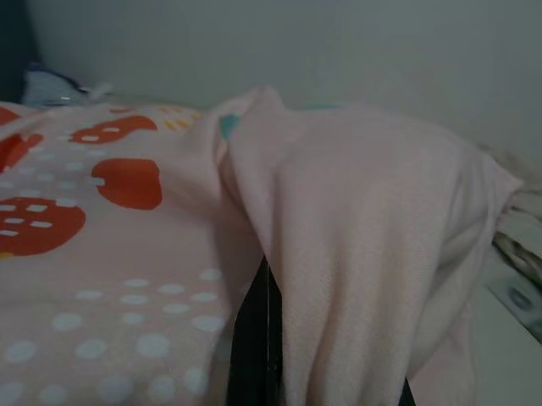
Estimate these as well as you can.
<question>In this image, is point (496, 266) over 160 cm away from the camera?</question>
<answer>Nope</answer>
